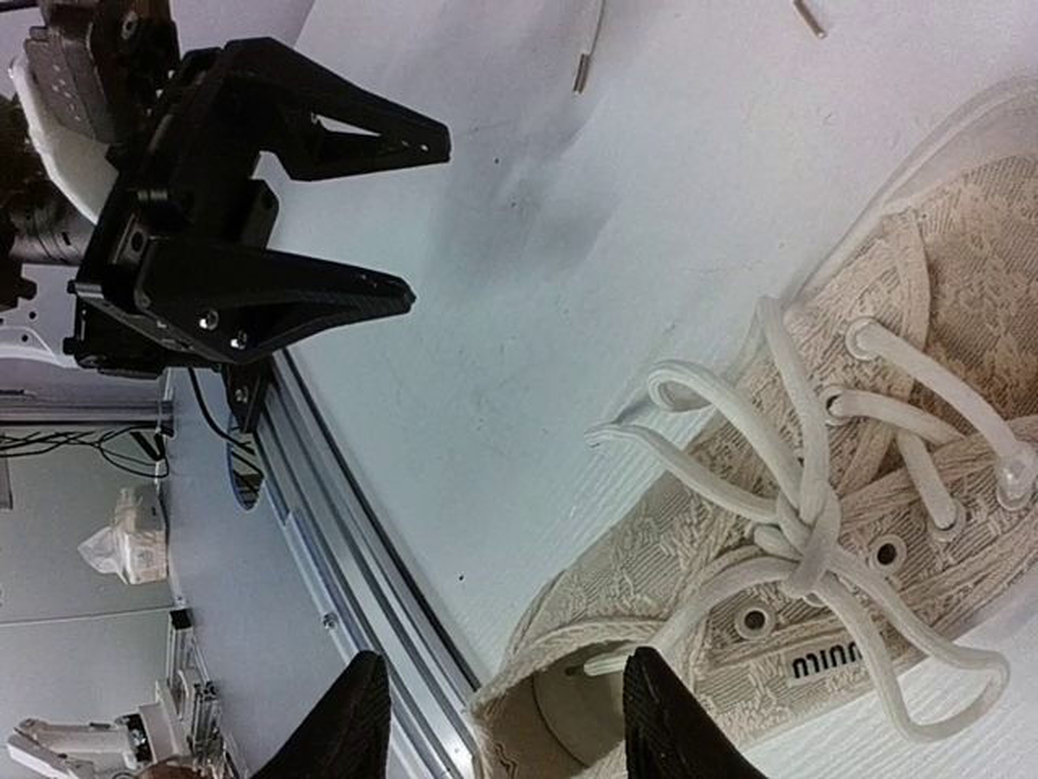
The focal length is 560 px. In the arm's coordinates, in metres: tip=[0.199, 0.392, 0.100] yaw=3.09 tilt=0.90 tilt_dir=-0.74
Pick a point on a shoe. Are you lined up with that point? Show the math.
Shoe: at (844, 537)
Going straight down, the gripper lands at: (628, 619)
Gap right in the picture ≈ 0.046 m
Gap up in the picture ≈ 0.021 m
Picture right, in the arm's axes = (cos(yaw), sin(yaw)) = (cos(3.09), sin(3.09)) = (-0.999, 0.052)
Picture up, in the arm's axes = (-sin(yaw), cos(yaw)) = (-0.052, -0.999)
Move = gap right × picture right + gap up × picture up = 0.046 × (-0.999, 0.052) + 0.021 × (-0.052, -0.999) = (-0.047, -0.019) m
Target = tip + move = (0.199, 0.392) + (-0.047, -0.019) = (0.152, 0.373) m
Distance to move = √((-0.047)² + (-0.019)²) = 0.051 m
Lined up (within 0.02 m)? 0.051 ≥ 0.02, so no
